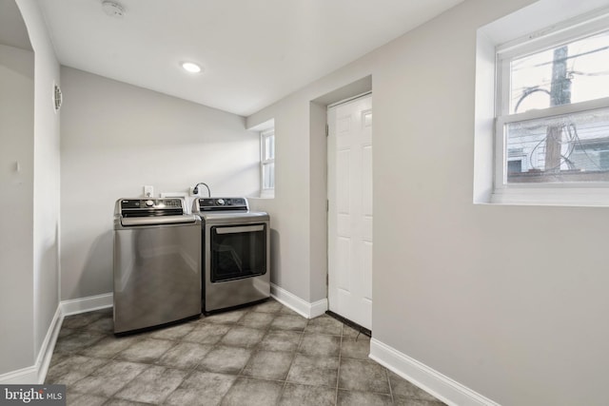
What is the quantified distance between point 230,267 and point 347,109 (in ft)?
6.26

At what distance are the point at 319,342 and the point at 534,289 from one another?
146 centimetres

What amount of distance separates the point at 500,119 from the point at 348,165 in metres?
1.16

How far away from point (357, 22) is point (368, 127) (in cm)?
78

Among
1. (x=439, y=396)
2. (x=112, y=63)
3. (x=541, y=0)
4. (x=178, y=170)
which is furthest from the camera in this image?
(x=178, y=170)

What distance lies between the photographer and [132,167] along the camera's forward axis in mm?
2830

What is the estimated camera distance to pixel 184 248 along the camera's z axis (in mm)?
2326

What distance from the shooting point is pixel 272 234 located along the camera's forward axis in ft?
9.95

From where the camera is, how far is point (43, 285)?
1788 mm

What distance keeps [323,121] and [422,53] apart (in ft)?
3.61

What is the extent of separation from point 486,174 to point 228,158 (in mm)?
2875

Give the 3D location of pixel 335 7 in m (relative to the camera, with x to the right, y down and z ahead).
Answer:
(0.18, -1.14, 1.51)

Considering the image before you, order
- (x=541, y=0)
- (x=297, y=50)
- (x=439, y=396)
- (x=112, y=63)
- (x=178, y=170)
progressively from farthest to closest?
1. (x=178, y=170)
2. (x=112, y=63)
3. (x=297, y=50)
4. (x=439, y=396)
5. (x=541, y=0)

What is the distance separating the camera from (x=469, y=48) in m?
1.39

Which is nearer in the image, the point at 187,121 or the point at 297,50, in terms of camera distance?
the point at 297,50

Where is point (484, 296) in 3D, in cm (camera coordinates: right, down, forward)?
(92, 48, 134)

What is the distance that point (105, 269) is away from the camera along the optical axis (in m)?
2.72

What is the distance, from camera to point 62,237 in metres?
2.51

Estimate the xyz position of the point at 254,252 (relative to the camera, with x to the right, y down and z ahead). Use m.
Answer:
(-0.54, 0.53, 2.81)

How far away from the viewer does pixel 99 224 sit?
2.68 m

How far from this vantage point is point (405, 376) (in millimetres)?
1664

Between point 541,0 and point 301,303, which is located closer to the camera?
point 541,0

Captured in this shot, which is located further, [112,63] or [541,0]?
[112,63]
